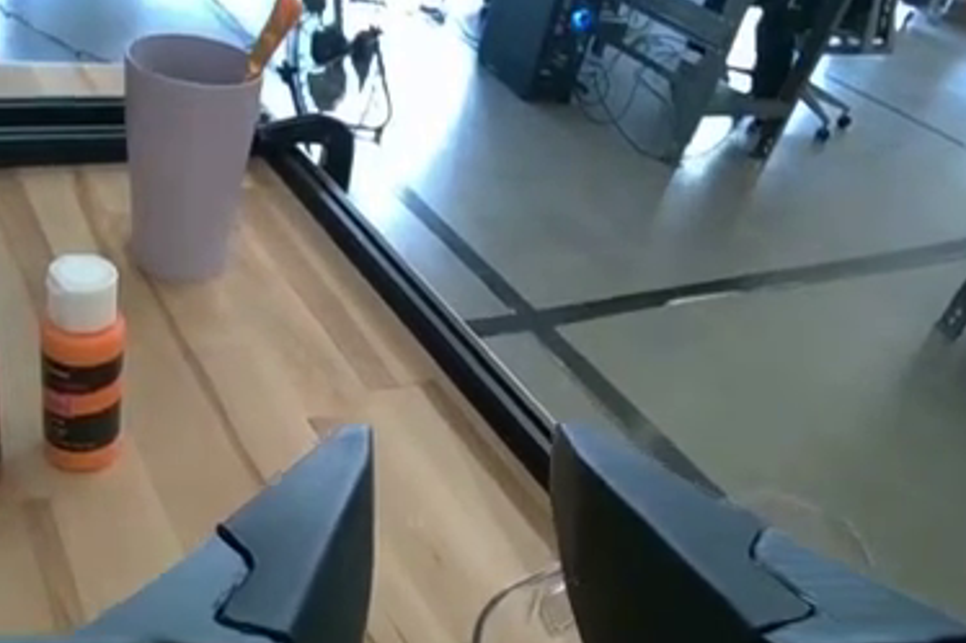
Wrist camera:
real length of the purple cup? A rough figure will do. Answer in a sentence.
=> I'd say 14 centimeters.
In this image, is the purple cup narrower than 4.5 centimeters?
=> No
